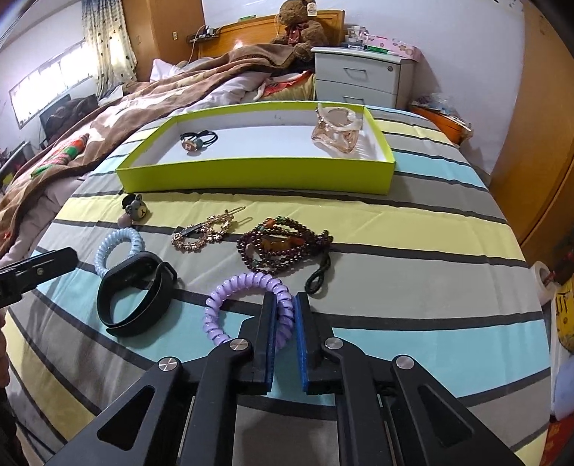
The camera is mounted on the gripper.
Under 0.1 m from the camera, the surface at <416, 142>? No
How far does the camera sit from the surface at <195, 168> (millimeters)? ~184 mm
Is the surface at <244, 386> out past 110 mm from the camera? No
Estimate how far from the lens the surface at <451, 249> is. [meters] ~0.143 m
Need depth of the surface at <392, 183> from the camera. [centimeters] ~19.7 cm
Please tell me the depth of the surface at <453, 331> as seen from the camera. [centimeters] ~10.4 cm
